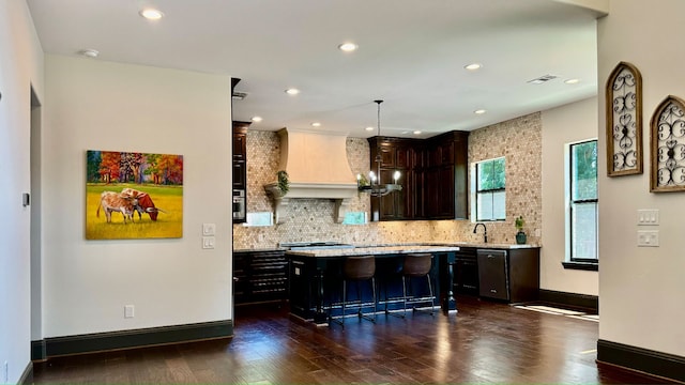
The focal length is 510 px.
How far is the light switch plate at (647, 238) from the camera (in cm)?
381.8
